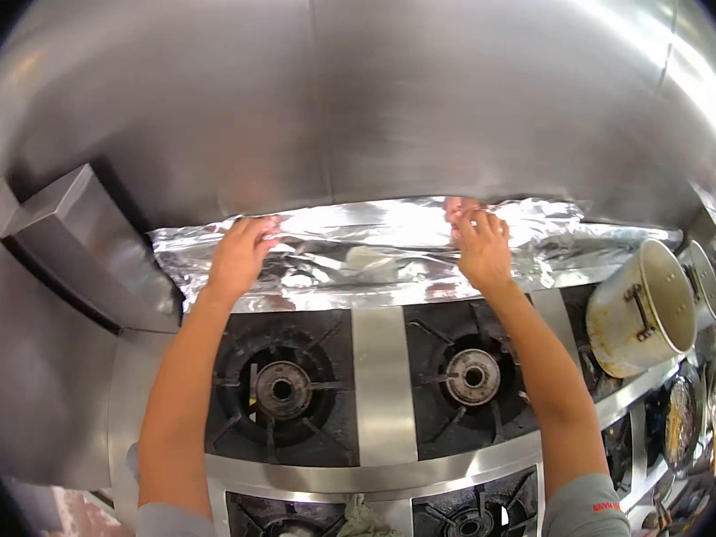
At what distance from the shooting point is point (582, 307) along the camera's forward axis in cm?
51.4

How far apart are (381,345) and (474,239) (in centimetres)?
24.7

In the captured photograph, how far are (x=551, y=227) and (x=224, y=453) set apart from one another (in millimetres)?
780

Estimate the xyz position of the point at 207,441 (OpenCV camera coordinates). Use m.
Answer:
(-0.276, 0.318, 0.376)

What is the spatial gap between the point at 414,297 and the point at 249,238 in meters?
0.327

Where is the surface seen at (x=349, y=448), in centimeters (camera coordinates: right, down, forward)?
(-1.5, 30.6, 39.5)

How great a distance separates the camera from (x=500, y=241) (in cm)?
40.3

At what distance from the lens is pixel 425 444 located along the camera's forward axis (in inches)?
15.66

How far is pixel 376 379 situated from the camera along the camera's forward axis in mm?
462

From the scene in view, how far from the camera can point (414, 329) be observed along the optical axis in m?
0.508

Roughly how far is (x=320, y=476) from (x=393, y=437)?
0.550 feet

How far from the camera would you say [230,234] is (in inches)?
15.16

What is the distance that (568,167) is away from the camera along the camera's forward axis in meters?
0.787

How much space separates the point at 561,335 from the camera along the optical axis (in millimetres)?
476

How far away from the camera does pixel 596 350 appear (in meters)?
0.423

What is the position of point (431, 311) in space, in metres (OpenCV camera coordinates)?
(0.143, 0.084, 0.523)
